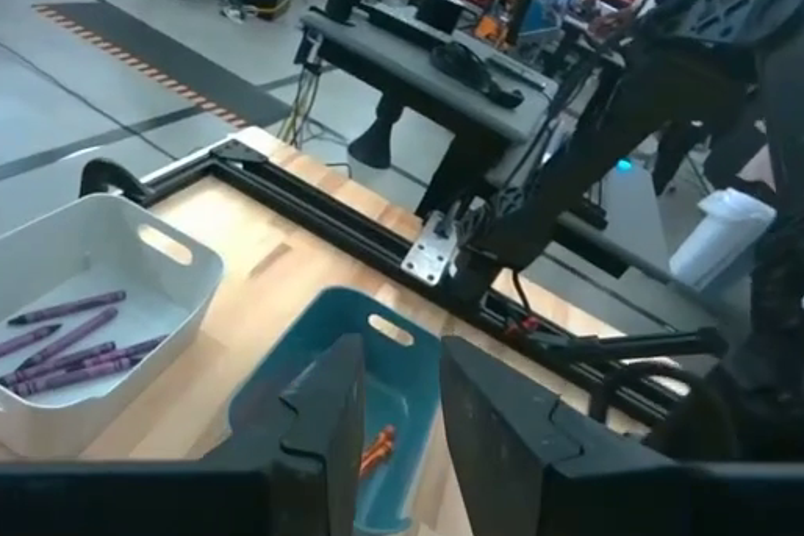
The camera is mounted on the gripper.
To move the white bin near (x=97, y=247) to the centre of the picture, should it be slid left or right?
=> Right.
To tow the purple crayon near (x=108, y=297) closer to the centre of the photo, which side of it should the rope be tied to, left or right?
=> Right.
